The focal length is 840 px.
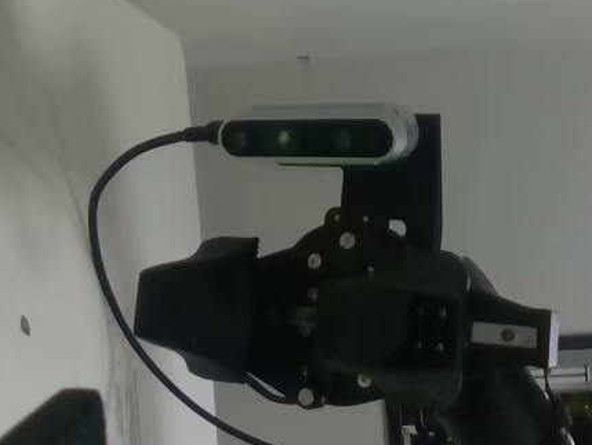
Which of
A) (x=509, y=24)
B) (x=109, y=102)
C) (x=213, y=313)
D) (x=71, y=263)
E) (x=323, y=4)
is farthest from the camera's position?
(x=509, y=24)

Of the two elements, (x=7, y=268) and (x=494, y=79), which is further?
(x=494, y=79)

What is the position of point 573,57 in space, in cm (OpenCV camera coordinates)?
(30.0, -17.8, 89.3)

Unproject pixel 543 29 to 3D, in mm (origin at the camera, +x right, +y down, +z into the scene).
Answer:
(251, -196, 841)

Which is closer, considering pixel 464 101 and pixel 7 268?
pixel 7 268

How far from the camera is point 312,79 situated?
0.916 meters

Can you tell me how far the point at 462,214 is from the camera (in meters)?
0.919

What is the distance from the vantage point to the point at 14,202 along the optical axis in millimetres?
429

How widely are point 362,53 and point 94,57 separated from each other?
39.2cm

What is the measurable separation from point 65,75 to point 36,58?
0.042 m

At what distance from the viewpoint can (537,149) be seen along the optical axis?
0.907 m

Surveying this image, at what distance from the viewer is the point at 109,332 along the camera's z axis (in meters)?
0.551

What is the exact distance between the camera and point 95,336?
1.721ft

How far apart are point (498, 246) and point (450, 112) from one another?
15.8 cm

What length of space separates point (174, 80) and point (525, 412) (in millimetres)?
555

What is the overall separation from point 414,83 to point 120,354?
0.485m

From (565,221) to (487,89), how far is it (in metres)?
0.169

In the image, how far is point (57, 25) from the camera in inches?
20.36

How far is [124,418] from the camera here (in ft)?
1.844

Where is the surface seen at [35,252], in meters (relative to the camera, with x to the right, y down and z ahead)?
(-0.136, 0.015, 0.448)

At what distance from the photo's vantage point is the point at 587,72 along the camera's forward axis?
2.930ft

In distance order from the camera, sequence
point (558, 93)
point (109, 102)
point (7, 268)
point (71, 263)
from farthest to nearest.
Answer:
point (558, 93), point (109, 102), point (71, 263), point (7, 268)

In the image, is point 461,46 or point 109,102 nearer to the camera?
point 109,102
